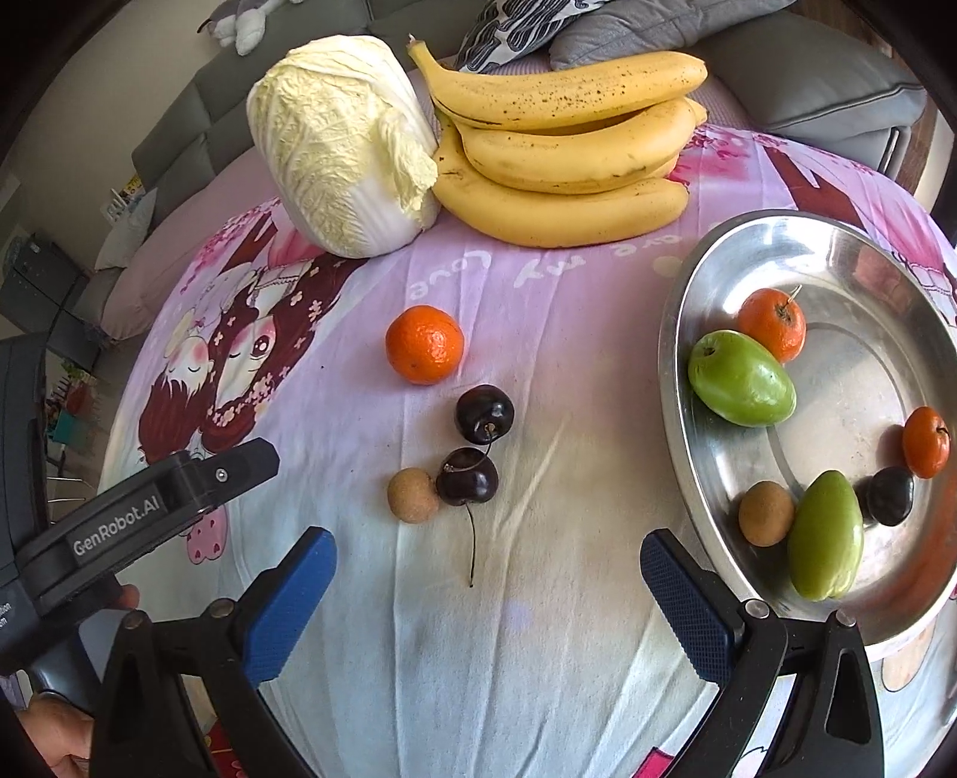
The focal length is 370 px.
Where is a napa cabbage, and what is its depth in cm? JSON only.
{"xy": [341, 144], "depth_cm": 13.8}
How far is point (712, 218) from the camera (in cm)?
17.8
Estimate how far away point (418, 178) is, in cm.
15.1
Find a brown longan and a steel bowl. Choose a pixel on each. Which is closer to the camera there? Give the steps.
Brown longan: at (413, 495), depth ≈ 15.3 cm
Steel bowl: at (676, 383), depth ≈ 12.6 cm
Depths: 12.6 < 15.3
Closer: steel bowl
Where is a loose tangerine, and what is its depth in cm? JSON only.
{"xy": [425, 345], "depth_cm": 16.6}
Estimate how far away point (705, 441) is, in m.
0.135
